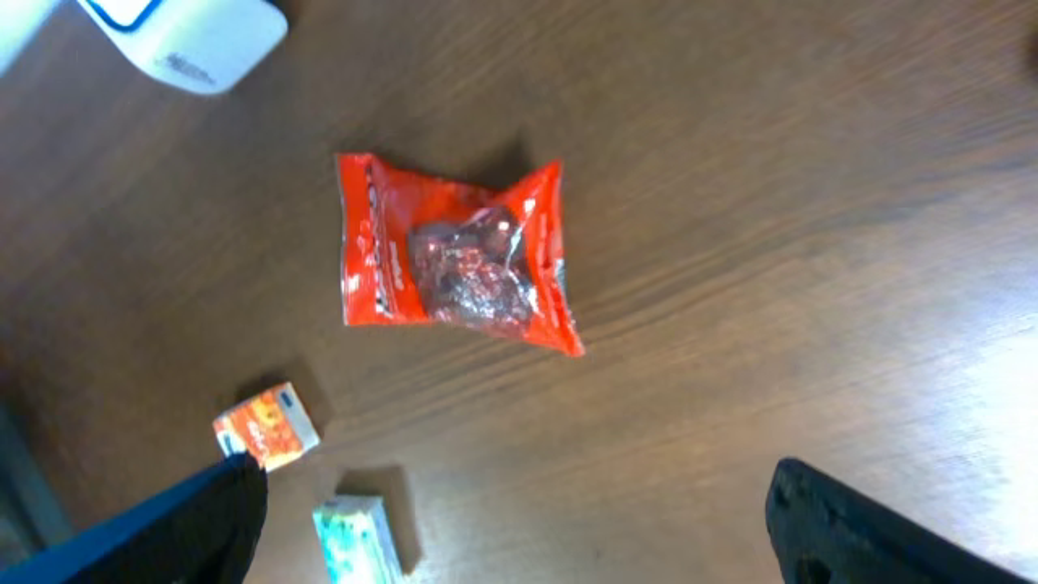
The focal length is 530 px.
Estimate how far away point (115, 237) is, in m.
0.442
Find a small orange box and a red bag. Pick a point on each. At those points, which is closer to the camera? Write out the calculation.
Small orange box: at (265, 429), depth ~ 39.0 cm
Red bag: at (451, 245), depth ~ 28.8 cm
Compare the depths: 28.8 < 39.0
Closer to the camera: red bag
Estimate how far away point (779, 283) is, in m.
0.283
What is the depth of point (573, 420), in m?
0.337
